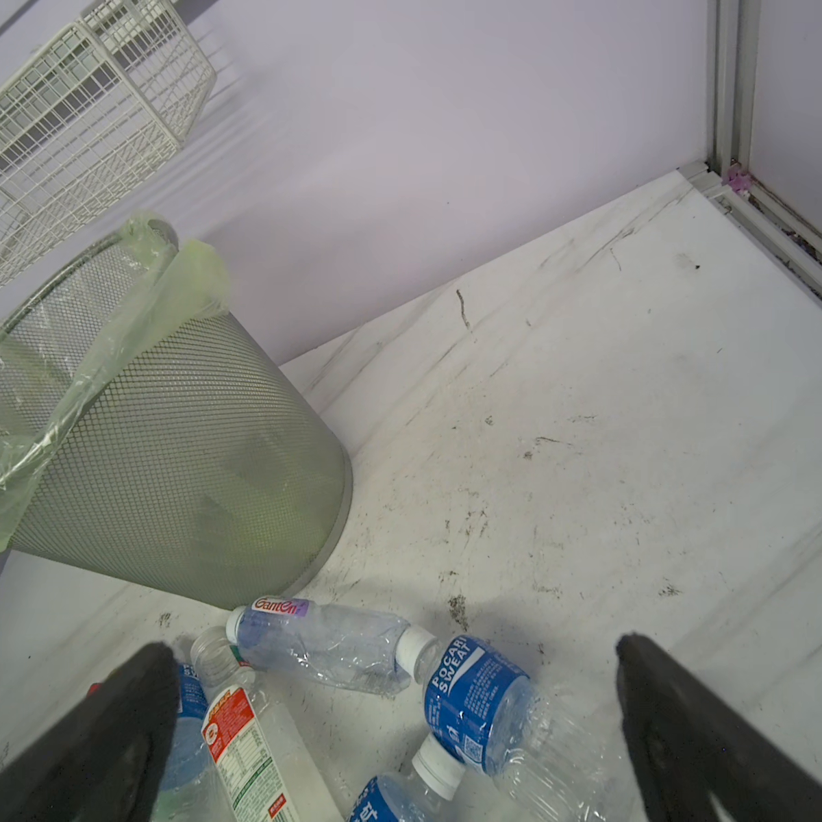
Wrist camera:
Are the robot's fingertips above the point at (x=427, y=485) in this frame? No.
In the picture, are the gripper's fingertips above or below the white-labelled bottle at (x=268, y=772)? Above.
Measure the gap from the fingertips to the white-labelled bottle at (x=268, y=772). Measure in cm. Roughly 30.4cm.
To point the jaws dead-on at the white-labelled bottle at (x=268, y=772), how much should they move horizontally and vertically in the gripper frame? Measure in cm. 8.2cm left, 27.0cm down.
